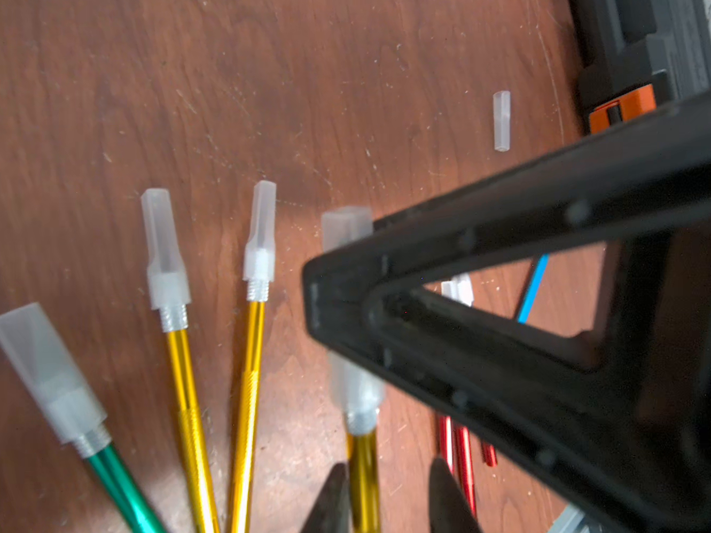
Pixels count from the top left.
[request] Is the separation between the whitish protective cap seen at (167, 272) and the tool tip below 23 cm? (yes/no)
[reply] Yes
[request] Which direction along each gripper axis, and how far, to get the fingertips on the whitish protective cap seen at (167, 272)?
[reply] Left: 8.0 cm, then up: 2.9 cm, then forward: 5.2 cm
